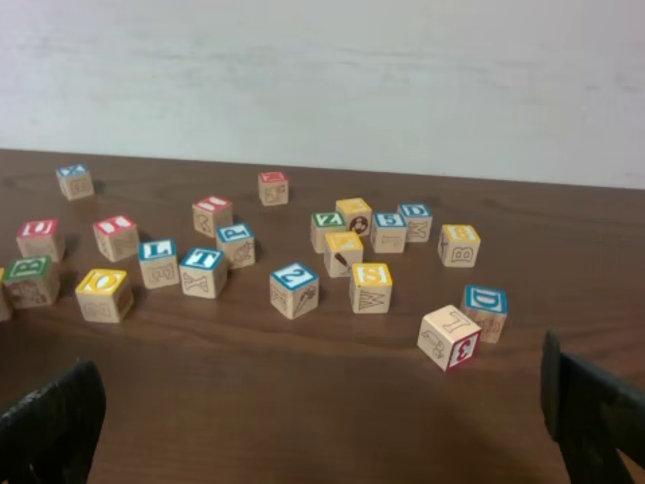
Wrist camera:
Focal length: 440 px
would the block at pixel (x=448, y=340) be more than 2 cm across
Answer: Yes
